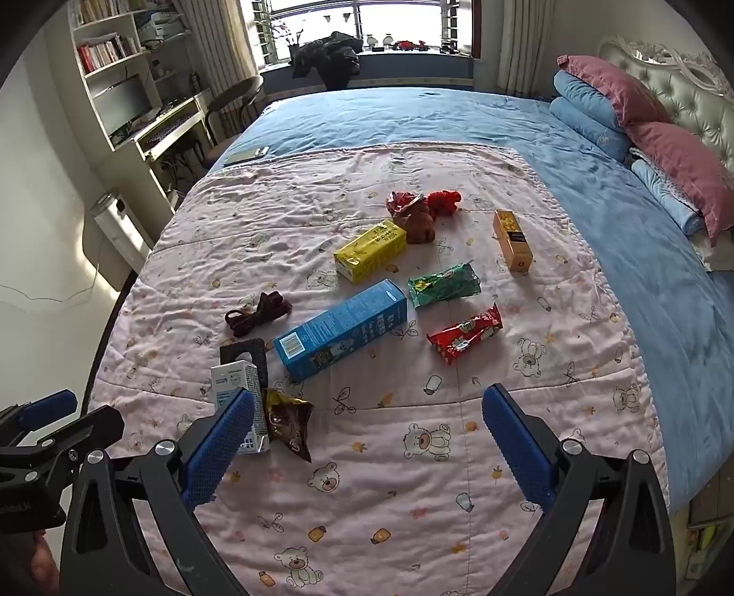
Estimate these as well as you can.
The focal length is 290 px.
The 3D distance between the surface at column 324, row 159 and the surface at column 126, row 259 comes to 1.323 m.
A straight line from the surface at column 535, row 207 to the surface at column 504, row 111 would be 0.932 m long.
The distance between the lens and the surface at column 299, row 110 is 1.092 m.
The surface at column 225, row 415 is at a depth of 0.085 m.
